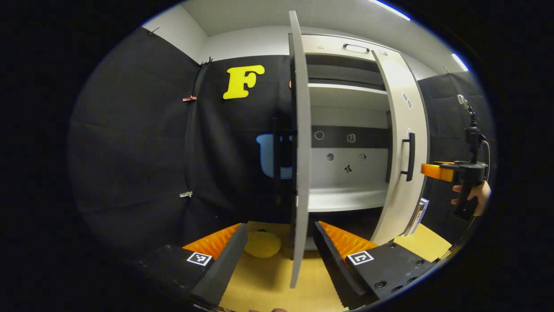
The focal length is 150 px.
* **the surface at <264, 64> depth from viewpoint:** 78.2 centimetres
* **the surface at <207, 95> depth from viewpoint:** 83.0 centimetres
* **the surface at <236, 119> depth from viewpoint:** 82.2 centimetres
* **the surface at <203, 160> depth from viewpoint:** 85.5 centimetres
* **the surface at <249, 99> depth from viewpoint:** 80.6 centimetres
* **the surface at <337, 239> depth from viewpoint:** 9.4 centimetres
